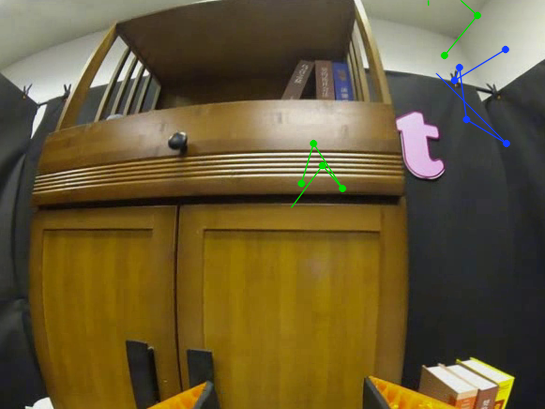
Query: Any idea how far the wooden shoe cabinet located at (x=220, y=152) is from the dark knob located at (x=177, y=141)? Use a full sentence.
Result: A straight line from the wooden shoe cabinet located at (x=220, y=152) to the dark knob located at (x=177, y=141) would be 6.0 centimetres long.
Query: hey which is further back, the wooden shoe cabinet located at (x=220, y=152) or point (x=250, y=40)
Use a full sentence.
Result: Between the wooden shoe cabinet located at (x=220, y=152) and point (x=250, y=40), the greater distance from the camera belongs to point (x=250, y=40).
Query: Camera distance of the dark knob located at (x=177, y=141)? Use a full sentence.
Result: The dark knob located at (x=177, y=141) has a depth from the camera of 37.1 centimetres.
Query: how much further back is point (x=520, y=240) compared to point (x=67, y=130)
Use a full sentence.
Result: The additional distance from the camera to point (x=520, y=240), beyond point (x=67, y=130), is 42.2 centimetres.
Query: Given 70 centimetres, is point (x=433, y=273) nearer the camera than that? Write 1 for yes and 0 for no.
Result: 0
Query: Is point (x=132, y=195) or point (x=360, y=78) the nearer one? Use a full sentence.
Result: Of the two, point (x=132, y=195) and point (x=360, y=78), the one nearest the camera is point (x=132, y=195).
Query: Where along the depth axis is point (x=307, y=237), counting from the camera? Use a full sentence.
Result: From the lens, point (x=307, y=237) is about 35.3 centimetres away.
